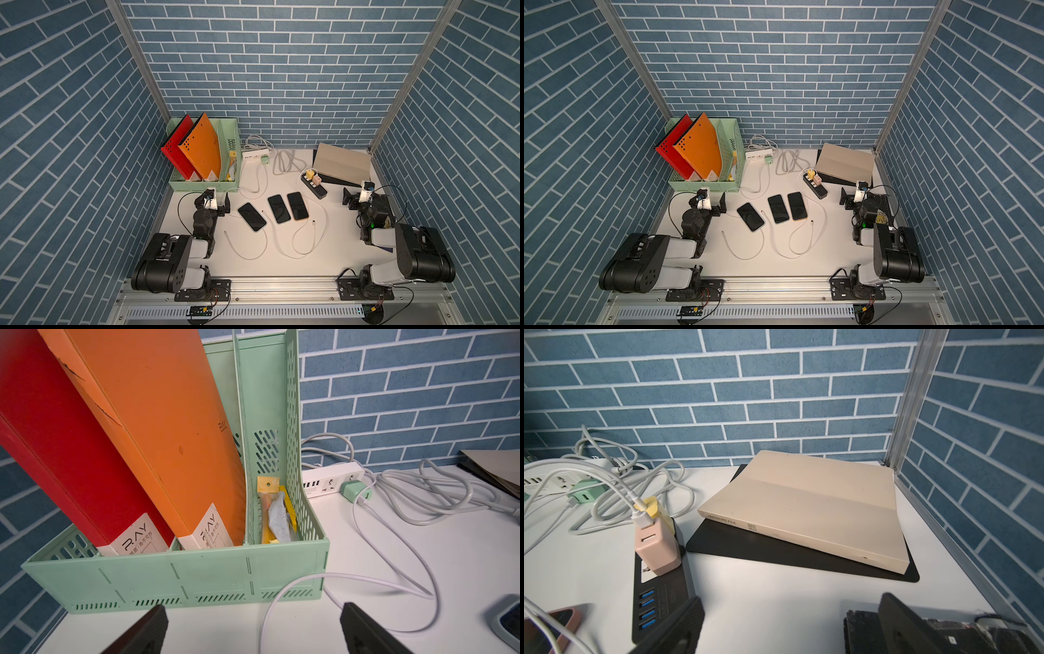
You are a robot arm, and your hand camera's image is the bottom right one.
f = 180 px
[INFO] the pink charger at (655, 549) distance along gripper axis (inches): 3
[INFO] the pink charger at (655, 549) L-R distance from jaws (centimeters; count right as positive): -13
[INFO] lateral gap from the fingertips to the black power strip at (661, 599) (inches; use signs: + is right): -5
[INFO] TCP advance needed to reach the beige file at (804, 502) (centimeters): 21
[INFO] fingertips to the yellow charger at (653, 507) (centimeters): 20
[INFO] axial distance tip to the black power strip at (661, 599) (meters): 0.05
